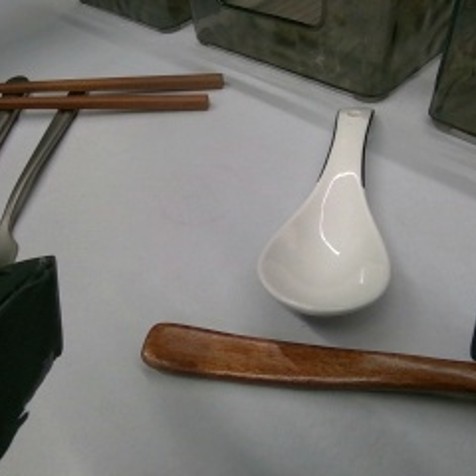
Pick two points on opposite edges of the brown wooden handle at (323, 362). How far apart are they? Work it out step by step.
Actual span ≈ 1.1 cm
Endpoints: (321, 385), (326, 347)
Span in pixels = √((326 − 321)² + (385 − 347)²) = 38 px
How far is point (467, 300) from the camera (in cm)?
14.1
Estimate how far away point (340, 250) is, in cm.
14.9
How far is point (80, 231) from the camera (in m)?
0.19
